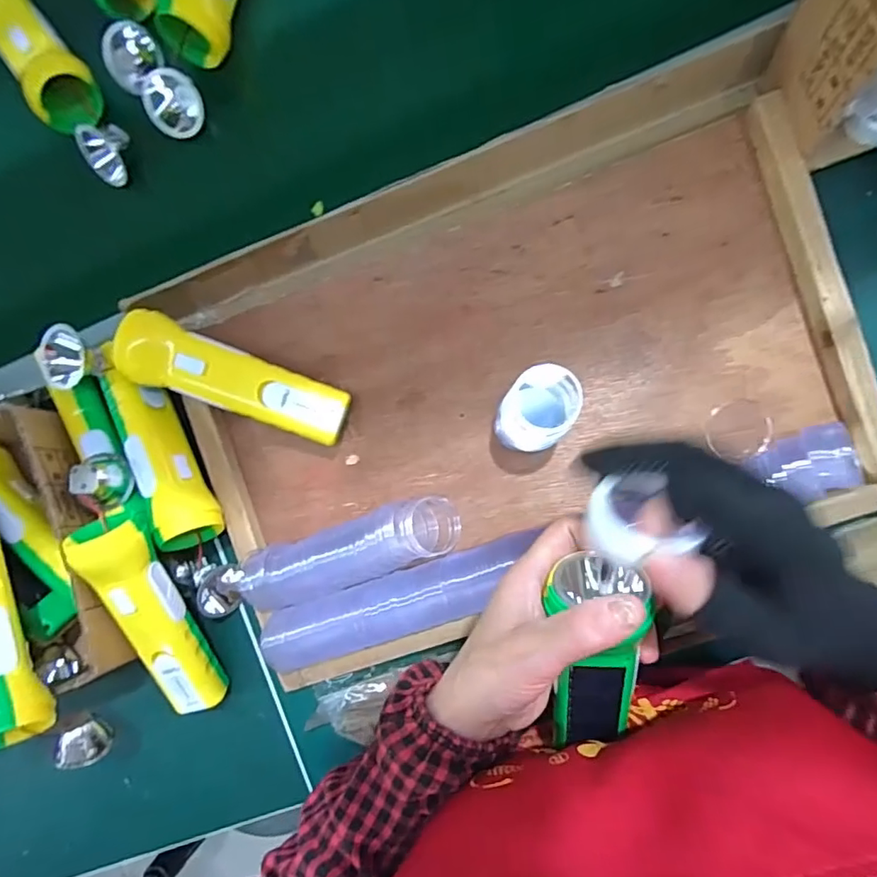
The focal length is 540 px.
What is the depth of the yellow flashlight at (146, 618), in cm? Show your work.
Opposite edges: (96, 518), (193, 714)
Real size ≈ 16.7 cm
Apparent size = √((193 − 96)² + (714 − 518)²) = 219 px
Distance = focal length × real size ÷ apparent size = 540 × 16.7 ÷ 219 = 41.2 cm
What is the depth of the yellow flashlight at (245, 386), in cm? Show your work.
Opposite edges: (115, 334), (342, 431)
Real size ≈ 18.4 cm
Apparent size = √((342 − 115)² + (431 − 334)²) = 247 px
Distance = focal length × real size ÷ apparent size = 540 × 18.4 ÷ 247 = 40.2 cm
